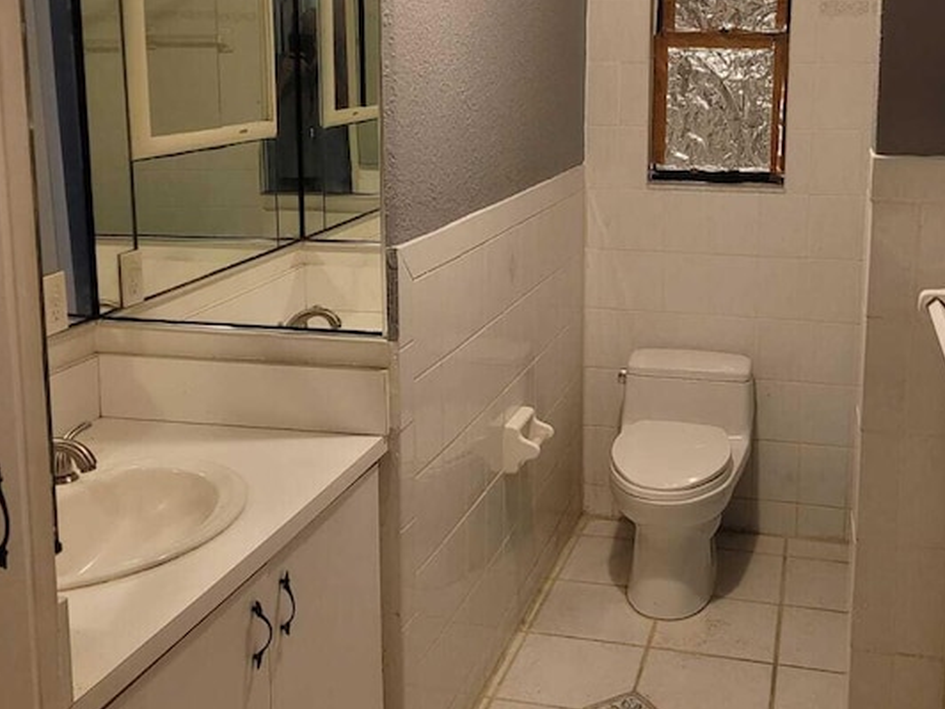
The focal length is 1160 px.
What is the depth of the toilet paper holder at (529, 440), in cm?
288.1
